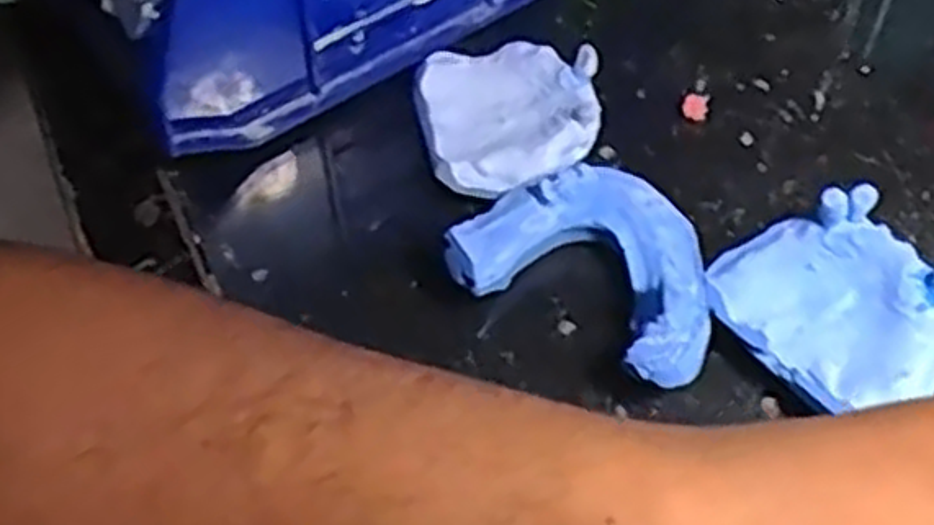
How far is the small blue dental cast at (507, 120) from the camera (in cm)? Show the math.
Opposite edges: (416, 115), (601, 115)
Real size ≈ 6.2 cm
Size in pixels = 601 - 416 = 185 px
Focal length ≈ 1080 px
Depth = focal length · real size / size in pixels = 1080 · 6.2 / 185 = 36.2 cm
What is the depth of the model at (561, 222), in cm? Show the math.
Opposite edges: (446, 231), (704, 361)
Real size ≈ 8.7 cm
Size in pixels = √((704 - 446)² + (361 - 231)²) = 289 px
Depth = focal length · real size / size in pixels = 1080 · 8.7 / 289 = 32.5 cm
